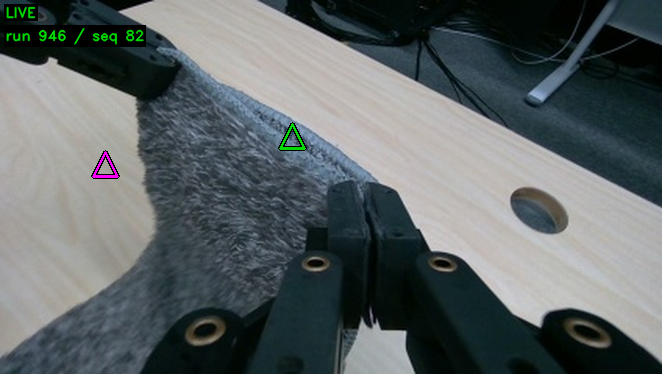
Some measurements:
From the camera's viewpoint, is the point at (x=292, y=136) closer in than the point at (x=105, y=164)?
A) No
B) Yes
B) Yes
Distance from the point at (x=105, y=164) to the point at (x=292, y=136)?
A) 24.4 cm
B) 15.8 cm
A) 24.4 cm
